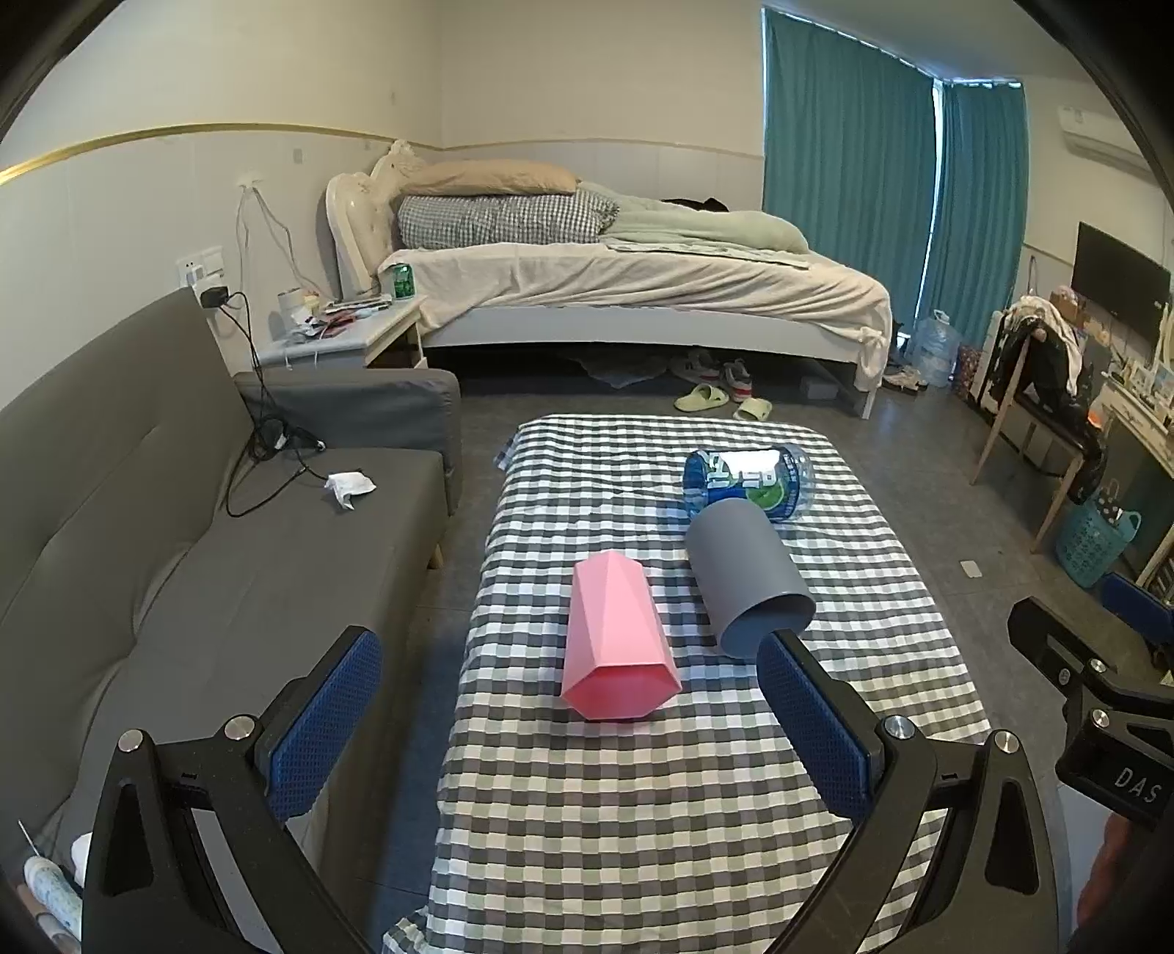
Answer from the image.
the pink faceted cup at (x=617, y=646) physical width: 6 centimeters.
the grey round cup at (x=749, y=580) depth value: 27 centimeters.
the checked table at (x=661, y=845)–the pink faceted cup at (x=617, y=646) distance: 12 centimeters.
